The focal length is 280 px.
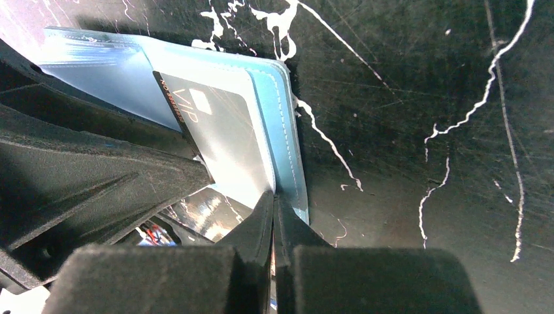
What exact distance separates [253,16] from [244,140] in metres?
0.05

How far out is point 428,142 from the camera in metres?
0.09

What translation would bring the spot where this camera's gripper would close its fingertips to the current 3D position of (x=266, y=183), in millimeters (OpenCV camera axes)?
(-3, -7, -7)

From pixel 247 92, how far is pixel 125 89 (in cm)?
8.4

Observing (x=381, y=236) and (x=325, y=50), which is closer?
(x=325, y=50)

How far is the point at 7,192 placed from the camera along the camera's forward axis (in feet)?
0.34

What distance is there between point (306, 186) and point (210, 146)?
0.180 ft

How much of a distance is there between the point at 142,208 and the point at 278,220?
0.07 m

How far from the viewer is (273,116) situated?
106 millimetres

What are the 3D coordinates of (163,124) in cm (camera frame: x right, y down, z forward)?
(-6.3, -2.0, 15.7)

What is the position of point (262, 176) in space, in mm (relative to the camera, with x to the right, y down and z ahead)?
(-7, 8, 140)

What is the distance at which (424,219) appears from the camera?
0.11 m

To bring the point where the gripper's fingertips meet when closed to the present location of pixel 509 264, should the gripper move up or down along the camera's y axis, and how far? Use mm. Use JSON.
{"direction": "down", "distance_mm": 18}

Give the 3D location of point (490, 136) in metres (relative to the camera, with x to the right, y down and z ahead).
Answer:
(0.056, -0.006, 0.074)

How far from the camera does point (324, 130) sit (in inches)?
4.14

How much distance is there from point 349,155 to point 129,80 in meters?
0.12

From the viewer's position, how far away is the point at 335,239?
0.504 ft

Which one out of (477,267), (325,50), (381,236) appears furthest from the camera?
(381,236)

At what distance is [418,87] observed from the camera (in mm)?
76

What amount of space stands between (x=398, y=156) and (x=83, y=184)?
12.2 centimetres

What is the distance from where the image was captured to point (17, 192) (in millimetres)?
104

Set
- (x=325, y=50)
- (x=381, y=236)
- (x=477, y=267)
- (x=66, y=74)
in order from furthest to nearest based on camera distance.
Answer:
(x=66, y=74)
(x=381, y=236)
(x=477, y=267)
(x=325, y=50)

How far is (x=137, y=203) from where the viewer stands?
131 mm

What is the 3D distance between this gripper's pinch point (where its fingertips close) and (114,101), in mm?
104

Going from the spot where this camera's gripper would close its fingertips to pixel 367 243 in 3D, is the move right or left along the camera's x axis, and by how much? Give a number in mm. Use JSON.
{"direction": "right", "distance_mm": 46}

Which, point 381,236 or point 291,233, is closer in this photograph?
point 291,233
